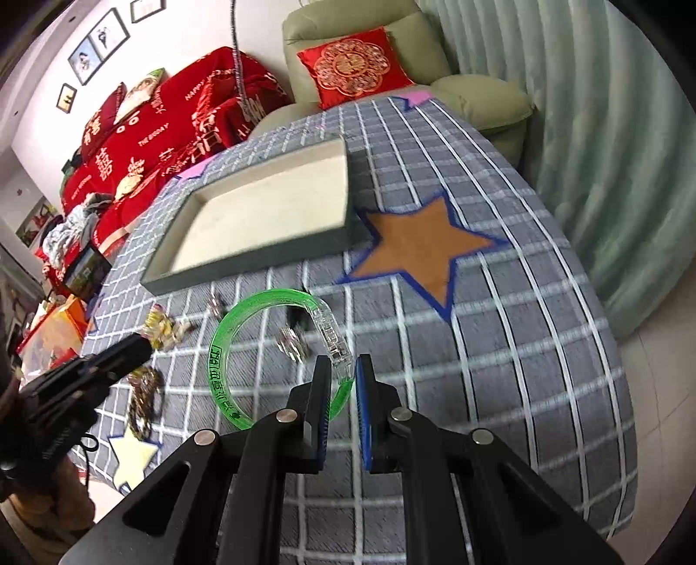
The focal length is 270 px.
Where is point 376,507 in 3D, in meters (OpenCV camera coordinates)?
(0.023, 0.135, 0.132)

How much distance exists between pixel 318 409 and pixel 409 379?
0.369ft

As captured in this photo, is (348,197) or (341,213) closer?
(348,197)

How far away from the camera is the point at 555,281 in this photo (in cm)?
17.1

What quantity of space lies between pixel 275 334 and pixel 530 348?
0.673 feet

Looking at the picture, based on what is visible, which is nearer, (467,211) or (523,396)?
(523,396)

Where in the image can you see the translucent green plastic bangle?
(243, 361)

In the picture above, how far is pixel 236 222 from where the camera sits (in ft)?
1.121

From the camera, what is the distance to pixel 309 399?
0.276 feet

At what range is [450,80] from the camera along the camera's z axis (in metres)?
0.742

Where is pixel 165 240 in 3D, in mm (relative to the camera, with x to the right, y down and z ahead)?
(-272, -89, 345)

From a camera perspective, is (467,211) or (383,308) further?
(467,211)

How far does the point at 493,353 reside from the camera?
16.5 centimetres

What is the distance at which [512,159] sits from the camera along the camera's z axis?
688 mm

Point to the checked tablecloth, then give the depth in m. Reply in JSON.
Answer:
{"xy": [500, 348], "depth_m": 0.165}

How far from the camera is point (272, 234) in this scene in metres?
0.300

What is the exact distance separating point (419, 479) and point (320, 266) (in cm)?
21.9

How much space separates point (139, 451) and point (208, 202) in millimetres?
407

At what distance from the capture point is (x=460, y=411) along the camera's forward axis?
0.152 meters
